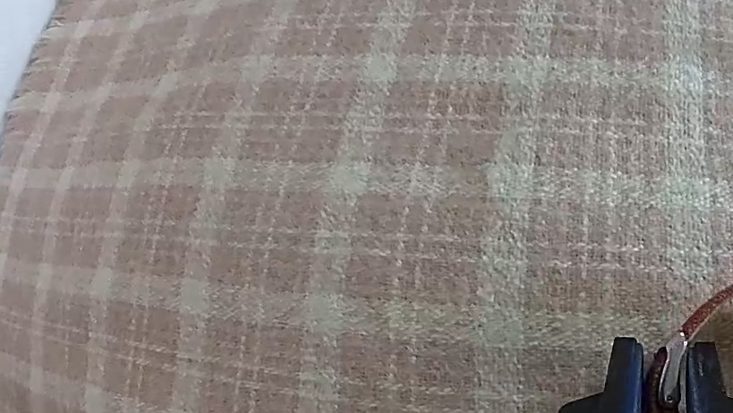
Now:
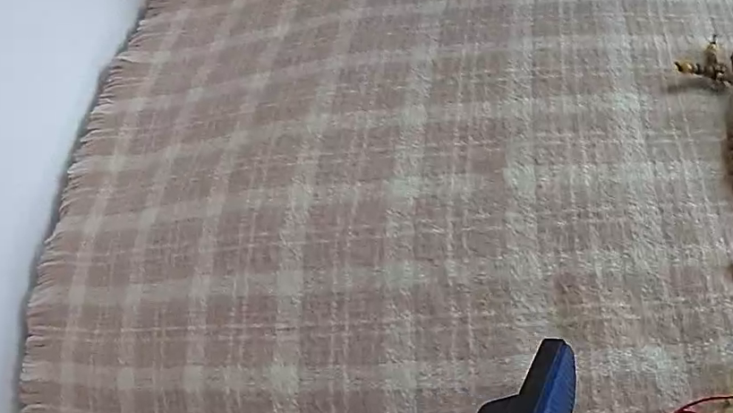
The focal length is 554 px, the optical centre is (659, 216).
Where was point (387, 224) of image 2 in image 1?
[316, 232]
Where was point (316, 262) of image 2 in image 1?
[226, 274]
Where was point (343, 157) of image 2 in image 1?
[278, 121]
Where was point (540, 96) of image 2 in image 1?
[560, 56]
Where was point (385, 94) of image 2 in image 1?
[347, 33]
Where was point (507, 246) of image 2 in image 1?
[477, 292]
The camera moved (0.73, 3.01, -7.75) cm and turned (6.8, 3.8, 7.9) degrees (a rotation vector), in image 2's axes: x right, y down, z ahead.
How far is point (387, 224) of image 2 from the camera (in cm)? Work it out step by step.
In image 1: (316, 232)
Lens distortion: too large to triangulate
Estimated depth: about 20.1 cm
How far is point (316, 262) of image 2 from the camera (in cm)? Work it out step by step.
In image 1: (226, 274)
Lens distortion: too large to triangulate
Estimated depth: about 18.8 cm
